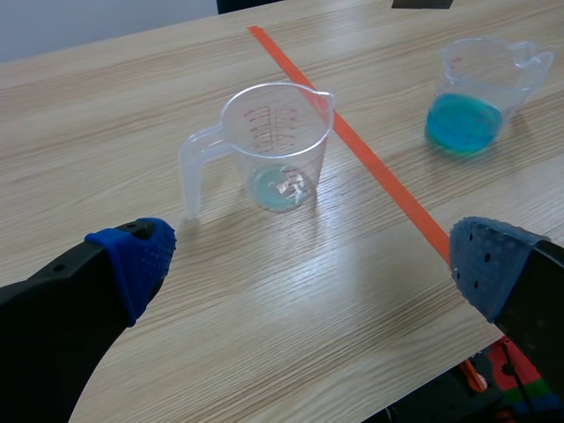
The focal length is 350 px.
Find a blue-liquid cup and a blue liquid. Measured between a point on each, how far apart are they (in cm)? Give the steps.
Blue-liquid cup: pixel (490, 75), depth ≈ 37.4 cm
Blue liquid: pixel (463, 122), depth ≈ 35.5 cm
Offset in the image plane ≈ 7.0 cm
Depth offset = 37.4 - 35.5 = 1.9 cm
Total distance = √(offset in the image plane² + depth offset²) = √(7.0² + 1.9²) = 7.3 cm
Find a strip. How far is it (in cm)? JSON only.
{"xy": [404, 198], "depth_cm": 35.0}
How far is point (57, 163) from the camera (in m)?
0.389
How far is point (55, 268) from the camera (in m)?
0.074
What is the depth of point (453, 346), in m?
0.271
